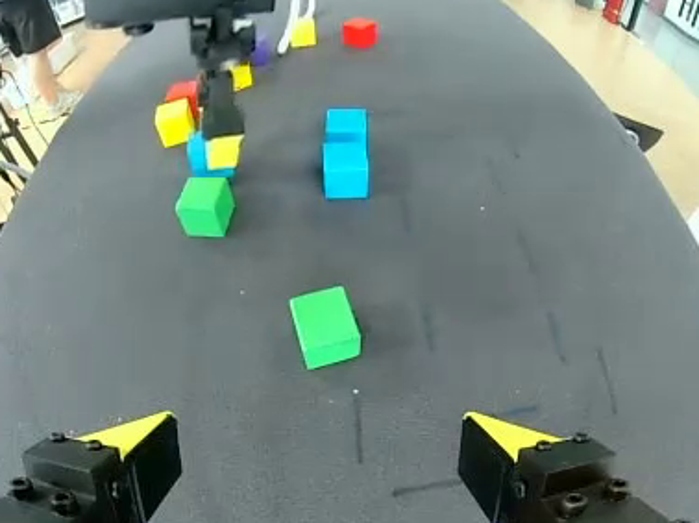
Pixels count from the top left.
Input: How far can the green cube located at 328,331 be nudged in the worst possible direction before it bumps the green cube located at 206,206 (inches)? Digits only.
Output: 3.4
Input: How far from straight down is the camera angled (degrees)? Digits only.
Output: 34
